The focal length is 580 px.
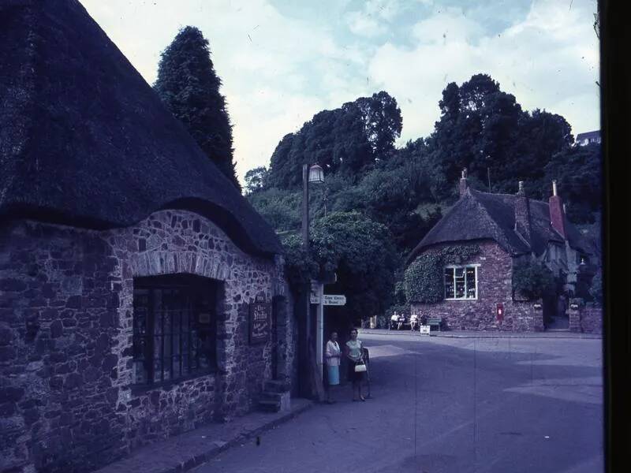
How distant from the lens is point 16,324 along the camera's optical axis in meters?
6.20

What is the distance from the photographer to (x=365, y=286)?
15.1 m

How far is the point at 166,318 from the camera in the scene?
9.39 meters

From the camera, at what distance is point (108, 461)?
7.39 meters

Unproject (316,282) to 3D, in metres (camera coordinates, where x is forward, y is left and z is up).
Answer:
(13.29, -0.03, -1.06)

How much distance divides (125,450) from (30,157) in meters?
4.04

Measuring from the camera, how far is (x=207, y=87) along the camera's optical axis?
1562 centimetres

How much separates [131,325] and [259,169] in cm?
6161

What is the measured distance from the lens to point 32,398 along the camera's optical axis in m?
6.33

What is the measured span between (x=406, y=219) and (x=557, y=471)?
3446 cm

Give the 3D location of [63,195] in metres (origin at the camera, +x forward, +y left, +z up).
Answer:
(6.45, 2.82, 0.45)

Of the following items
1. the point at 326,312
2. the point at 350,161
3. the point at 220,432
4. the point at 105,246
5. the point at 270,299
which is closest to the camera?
the point at 105,246

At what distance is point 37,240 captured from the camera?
257 inches

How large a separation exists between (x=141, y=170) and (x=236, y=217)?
2141mm

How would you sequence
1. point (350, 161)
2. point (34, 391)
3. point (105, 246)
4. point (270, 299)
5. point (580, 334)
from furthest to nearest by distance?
point (350, 161) > point (580, 334) > point (270, 299) > point (105, 246) > point (34, 391)

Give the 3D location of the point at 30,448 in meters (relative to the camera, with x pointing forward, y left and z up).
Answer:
(6.23, 3.08, -2.29)

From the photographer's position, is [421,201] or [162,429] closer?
[162,429]

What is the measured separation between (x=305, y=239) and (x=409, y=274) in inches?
843

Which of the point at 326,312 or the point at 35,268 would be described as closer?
the point at 35,268

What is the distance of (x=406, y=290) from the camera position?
110 ft

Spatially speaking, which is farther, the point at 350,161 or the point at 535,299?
the point at 350,161

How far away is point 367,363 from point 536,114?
47640mm

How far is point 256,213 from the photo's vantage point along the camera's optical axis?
12391mm
